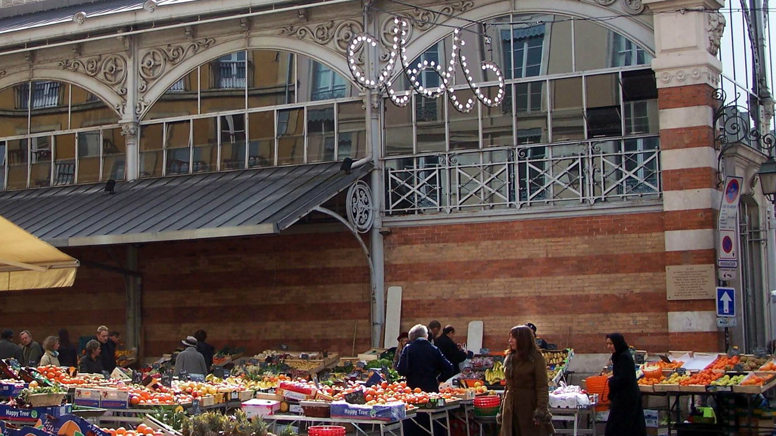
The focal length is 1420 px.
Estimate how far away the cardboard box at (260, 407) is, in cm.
1417.4
